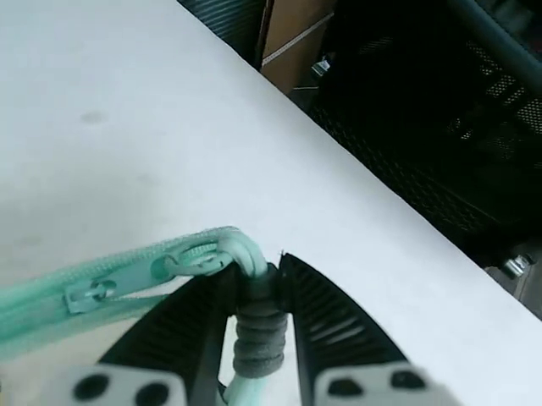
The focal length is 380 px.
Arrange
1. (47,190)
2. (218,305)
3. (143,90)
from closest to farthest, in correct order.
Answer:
(218,305), (47,190), (143,90)

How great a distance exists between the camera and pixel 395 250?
44.4 cm

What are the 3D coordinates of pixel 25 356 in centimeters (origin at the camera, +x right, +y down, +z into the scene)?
(-18.9, 11.5, 28.4)

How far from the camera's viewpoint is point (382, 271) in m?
0.42

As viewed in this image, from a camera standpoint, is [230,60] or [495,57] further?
[230,60]

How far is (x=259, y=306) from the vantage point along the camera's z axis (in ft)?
0.43

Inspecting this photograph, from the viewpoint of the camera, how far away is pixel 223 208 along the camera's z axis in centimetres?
39.6

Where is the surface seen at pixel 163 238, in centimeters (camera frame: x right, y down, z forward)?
(-10.9, 3.3, 36.1)

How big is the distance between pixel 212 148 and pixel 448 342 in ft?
1.09

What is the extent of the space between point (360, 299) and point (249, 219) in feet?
0.47

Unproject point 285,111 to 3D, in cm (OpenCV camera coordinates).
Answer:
(0.9, -11.8, 48.8)

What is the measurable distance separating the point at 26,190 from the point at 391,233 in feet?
1.24

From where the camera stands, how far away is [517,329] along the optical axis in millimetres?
450

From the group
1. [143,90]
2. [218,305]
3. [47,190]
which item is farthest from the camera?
[143,90]

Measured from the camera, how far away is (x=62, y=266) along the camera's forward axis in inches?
12.67

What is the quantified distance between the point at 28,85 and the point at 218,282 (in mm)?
387

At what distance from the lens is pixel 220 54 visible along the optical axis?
493 mm

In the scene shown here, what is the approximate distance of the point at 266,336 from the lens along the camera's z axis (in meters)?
0.14

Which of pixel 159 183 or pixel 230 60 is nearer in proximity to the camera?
pixel 159 183

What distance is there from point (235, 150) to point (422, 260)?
25.4cm

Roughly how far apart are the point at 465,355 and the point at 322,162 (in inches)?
10.44

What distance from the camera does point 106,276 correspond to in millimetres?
141
